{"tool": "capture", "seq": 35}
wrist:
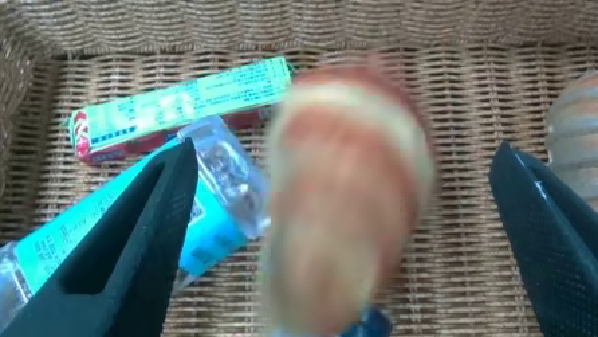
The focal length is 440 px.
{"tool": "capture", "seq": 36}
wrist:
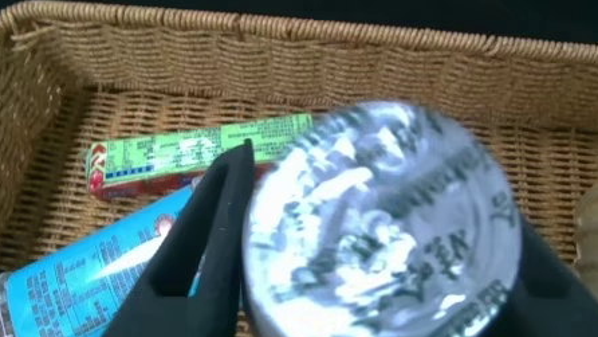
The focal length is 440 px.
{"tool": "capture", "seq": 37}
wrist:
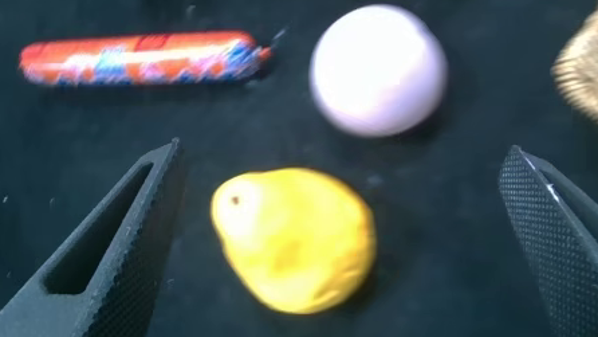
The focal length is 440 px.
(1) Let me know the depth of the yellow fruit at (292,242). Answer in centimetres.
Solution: 17.6 centimetres
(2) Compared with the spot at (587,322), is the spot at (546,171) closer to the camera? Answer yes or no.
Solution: no
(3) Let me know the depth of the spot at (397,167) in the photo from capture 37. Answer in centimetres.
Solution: 24.2 centimetres
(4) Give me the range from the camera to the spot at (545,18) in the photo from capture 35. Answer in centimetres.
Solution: 25.2 centimetres
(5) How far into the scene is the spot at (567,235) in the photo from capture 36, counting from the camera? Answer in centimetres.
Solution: 23.7 centimetres
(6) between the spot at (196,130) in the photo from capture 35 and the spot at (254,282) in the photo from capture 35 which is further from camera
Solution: the spot at (254,282) in the photo from capture 35
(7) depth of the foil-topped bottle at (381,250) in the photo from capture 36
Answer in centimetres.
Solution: 7.4 centimetres
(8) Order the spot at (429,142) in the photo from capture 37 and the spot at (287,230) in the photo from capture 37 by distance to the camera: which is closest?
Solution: the spot at (287,230) in the photo from capture 37
